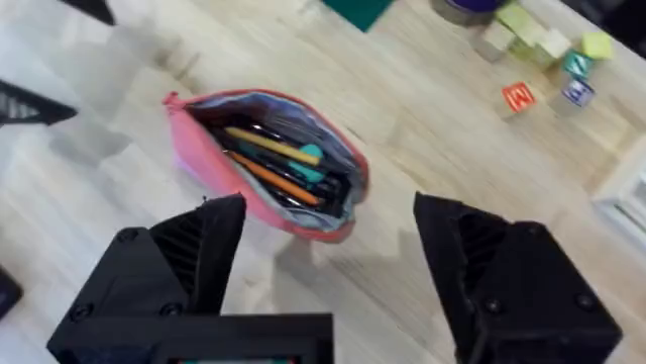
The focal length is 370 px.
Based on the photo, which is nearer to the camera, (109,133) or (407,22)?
(109,133)

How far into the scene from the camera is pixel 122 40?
0.46m

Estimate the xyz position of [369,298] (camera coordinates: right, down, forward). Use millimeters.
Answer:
(47, 135, 408)

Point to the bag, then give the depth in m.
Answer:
(202, 152), 0.356 m

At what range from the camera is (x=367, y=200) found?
1.404 ft

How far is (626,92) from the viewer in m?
0.46

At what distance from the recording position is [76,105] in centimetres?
44.7

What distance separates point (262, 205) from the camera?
0.34m

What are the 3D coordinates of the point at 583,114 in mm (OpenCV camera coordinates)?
(313, -76, 451)

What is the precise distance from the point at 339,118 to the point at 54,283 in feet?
1.22

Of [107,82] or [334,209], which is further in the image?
[107,82]

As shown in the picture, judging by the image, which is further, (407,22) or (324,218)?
(407,22)

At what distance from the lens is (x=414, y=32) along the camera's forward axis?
470 millimetres

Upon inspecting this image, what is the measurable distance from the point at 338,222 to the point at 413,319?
0.469ft

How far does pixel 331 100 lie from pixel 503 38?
0.706 ft

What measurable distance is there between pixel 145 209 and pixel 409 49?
0.37 m

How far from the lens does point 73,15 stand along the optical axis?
1.541ft

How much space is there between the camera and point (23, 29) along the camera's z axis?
465 mm
